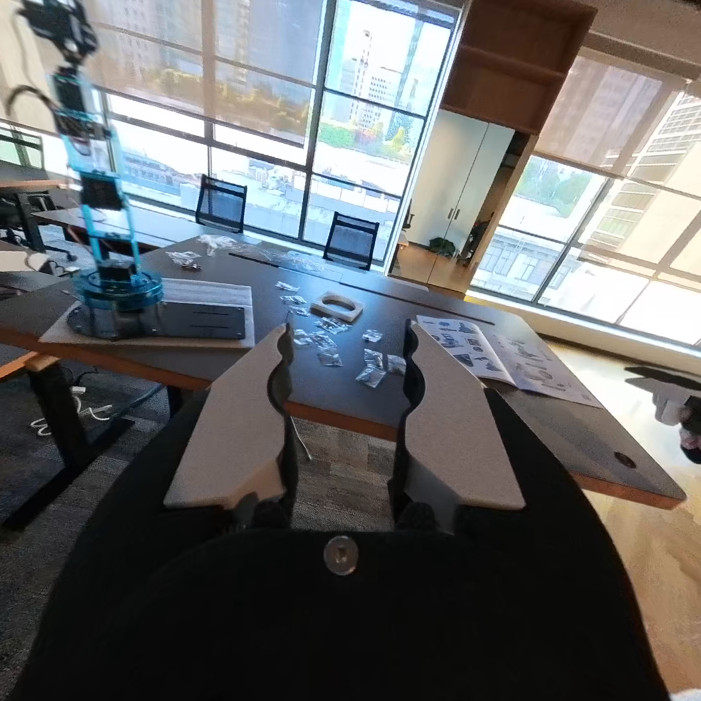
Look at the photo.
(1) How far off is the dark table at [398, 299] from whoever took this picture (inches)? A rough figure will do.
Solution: 39in
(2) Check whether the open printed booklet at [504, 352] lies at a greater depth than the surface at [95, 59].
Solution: no
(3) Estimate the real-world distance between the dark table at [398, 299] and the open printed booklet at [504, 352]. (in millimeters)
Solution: 361mm
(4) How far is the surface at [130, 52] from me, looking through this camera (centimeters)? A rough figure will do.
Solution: 313cm
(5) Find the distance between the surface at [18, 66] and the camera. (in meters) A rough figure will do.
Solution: 3.23m
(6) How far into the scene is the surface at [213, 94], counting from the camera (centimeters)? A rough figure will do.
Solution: 326cm
